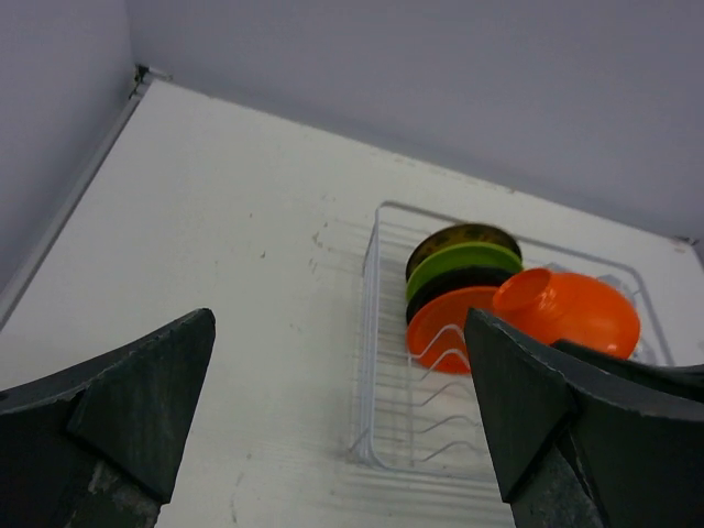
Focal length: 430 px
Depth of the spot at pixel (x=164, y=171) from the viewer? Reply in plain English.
Depth: 58.9 centimetres.
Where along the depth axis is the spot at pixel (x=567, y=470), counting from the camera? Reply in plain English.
Roughly 8.3 centimetres from the viewpoint.
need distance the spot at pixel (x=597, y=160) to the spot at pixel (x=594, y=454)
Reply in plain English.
Roughly 85.1 centimetres.
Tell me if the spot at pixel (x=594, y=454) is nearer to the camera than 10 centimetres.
yes
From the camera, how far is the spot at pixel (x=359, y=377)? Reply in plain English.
Estimated at 51.5 centimetres.
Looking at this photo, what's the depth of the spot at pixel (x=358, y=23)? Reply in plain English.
Roughly 62.1 centimetres.
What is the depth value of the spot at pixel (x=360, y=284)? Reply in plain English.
Around 58.9 centimetres.
